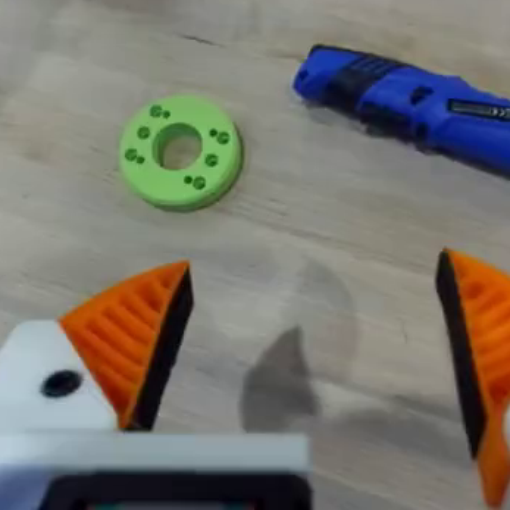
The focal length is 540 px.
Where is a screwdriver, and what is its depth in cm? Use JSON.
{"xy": [444, 112], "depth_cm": 36.7}
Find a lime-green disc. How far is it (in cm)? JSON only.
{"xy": [181, 152], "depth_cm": 41.6}
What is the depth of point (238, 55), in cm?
43.8
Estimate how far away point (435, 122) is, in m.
0.370
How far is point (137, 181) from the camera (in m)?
0.394
